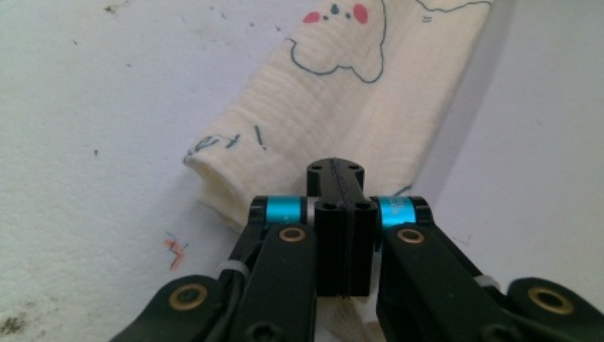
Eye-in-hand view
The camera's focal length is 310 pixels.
Give the depth of the spot at (x=4, y=257) relative to the camera. Use inches.
3.9 in.
What's the camera depth reading for the spot at (x=94, y=116)? Use inches.
5.0 in.
what depth is the spot at (x=170, y=217) at
Use inches.
4.3 in.
